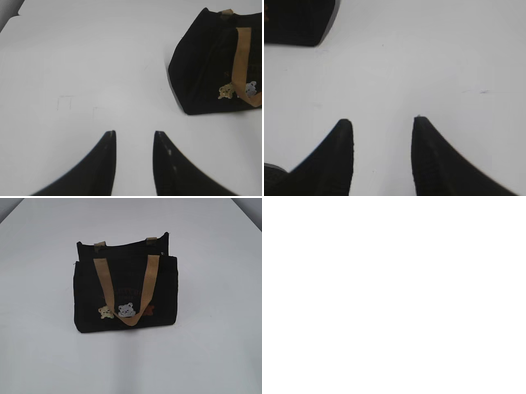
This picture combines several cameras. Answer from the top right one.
The bag at x=285, y=5 is more remote from the camera than pixel x=389, y=132 by 53mm.
Seen from the camera, pixel x=443, y=109 lies at a depth of 331mm.
The range from the camera to pixel x=500, y=45 is 382mm.
Taking depth into account, pixel x=268, y=112 and the bag at x=285, y=5 are 151mm apart.
Relative to the camera, pixel x=463, y=116 sits at a depth of 327mm.
